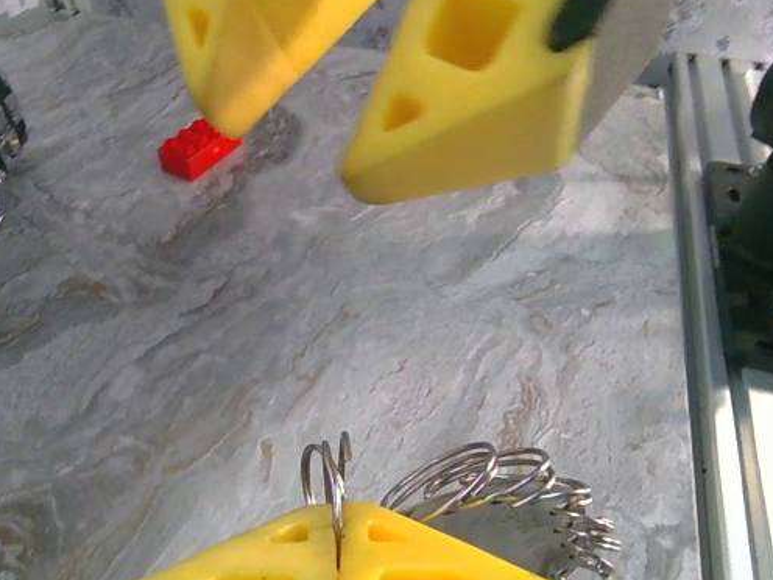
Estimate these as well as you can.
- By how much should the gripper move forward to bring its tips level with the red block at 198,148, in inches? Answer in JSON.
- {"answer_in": 15.7}
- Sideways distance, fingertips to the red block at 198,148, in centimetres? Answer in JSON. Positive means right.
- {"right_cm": -10.2}
